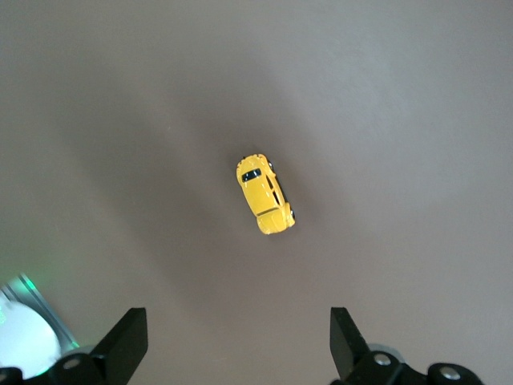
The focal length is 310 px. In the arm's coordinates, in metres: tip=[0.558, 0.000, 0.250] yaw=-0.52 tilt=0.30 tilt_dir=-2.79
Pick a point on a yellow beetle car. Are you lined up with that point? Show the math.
Yellow beetle car: at (269, 206)
Going straight down, the gripper lands at: (289, 182)
Error right in the image ~ -0.020 m
Error up in the image ~ -0.021 m
Image right, in the arm's axes = (cos(yaw), sin(yaw)) = (cos(-0.52), sin(-0.52)) = (0.868, -0.497)
Image up, in the arm's axes = (-sin(yaw), cos(yaw)) = (0.497, 0.868)
Move = error right * image right + error up * image up = -0.020 * (0.868, -0.497) + (-0.021) * (0.497, 0.868) = (-0.028, -0.008) m
Goal = tip + move = (0.558, 0.000) + (-0.028, -0.008) = (0.530, -0.008) m
Length of the move = sqrt((-0.028)**2 + (-0.008)**2) = 0.029 m
Lined up (within 0.02 m)? 0.029 >= 0.02, so no
